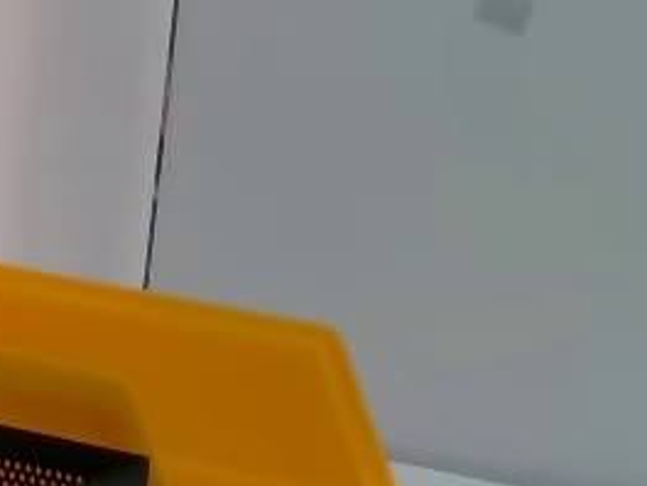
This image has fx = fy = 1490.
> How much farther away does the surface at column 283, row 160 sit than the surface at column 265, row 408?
30.4cm
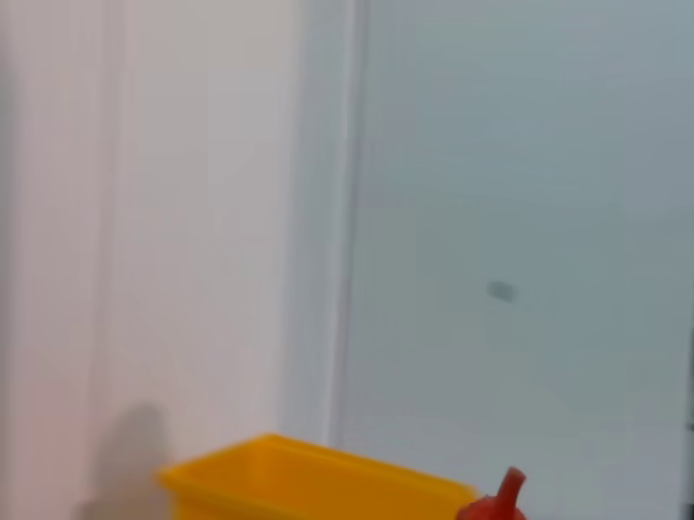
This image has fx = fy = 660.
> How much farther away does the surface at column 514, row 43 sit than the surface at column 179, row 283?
18.3cm
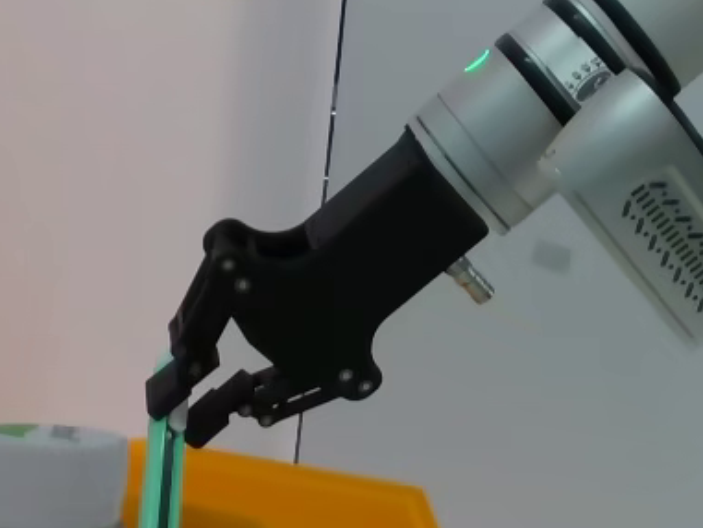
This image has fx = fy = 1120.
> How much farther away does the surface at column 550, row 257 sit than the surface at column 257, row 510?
23.9cm
